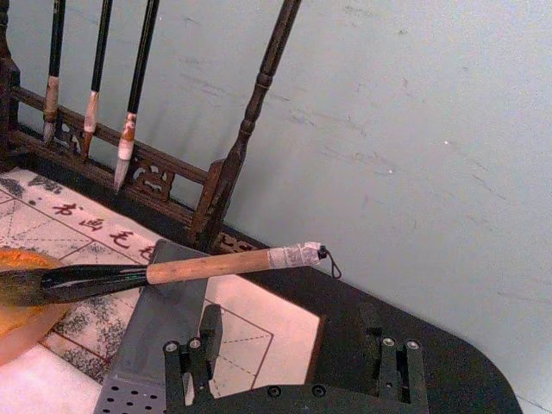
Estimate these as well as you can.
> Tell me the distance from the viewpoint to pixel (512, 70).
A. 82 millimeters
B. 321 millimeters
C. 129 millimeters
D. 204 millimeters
B
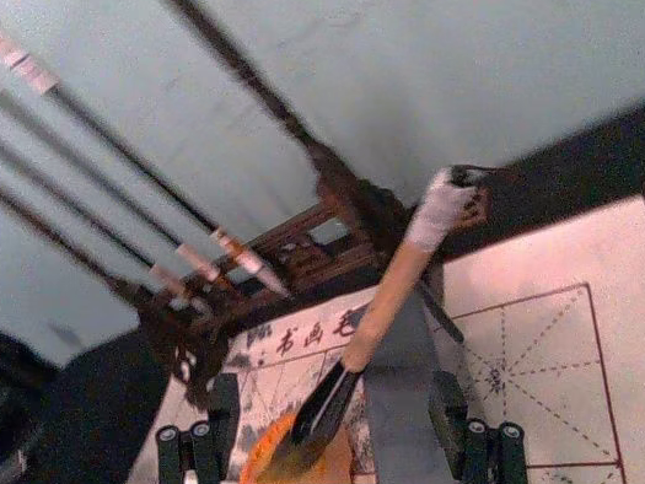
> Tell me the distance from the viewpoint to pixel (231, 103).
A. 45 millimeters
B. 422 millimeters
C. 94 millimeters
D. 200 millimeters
B
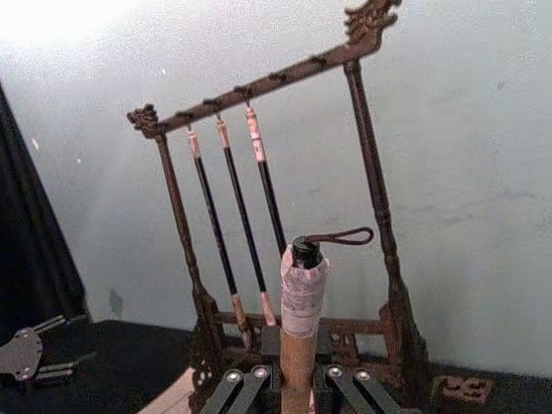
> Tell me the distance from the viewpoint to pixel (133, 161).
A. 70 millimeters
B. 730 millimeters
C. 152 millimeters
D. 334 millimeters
B
